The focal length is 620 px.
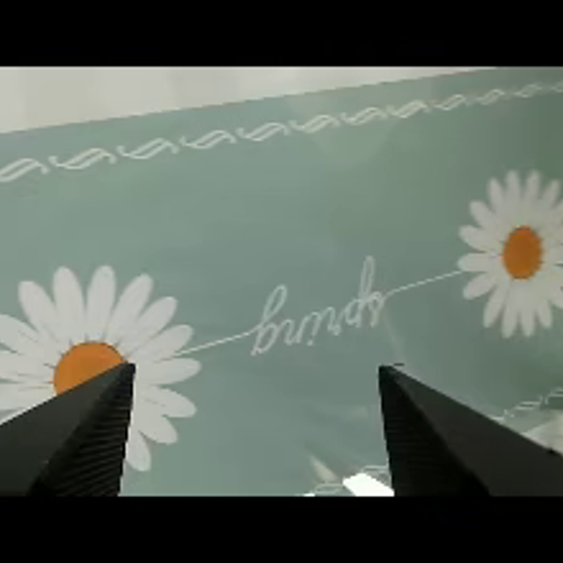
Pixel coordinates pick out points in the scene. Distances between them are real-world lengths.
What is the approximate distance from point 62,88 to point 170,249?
98 millimetres

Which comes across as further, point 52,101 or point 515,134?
point 515,134

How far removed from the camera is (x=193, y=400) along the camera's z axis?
349mm

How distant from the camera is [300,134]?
0.368 metres

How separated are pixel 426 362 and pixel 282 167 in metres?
0.167

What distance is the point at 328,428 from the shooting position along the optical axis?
0.391 metres

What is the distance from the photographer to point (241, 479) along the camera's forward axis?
0.365 m

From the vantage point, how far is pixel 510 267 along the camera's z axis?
453 millimetres

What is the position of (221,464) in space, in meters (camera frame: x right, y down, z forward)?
(-0.035, 0.108, 0.358)

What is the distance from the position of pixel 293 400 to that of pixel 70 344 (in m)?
0.138

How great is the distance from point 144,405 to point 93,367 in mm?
36

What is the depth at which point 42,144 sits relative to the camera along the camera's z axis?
305mm

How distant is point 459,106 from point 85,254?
26.5cm

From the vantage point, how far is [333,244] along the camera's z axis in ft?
1.263

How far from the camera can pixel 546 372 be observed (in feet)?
1.557

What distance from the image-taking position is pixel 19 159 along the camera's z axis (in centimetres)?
30.1

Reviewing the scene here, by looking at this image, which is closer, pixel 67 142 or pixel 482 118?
pixel 67 142

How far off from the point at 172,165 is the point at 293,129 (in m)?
0.078

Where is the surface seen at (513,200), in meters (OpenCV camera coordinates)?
(0.167, -0.058, 0.449)

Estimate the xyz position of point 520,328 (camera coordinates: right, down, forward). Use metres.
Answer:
(0.178, 0.035, 0.461)

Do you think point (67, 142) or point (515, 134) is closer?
point (67, 142)
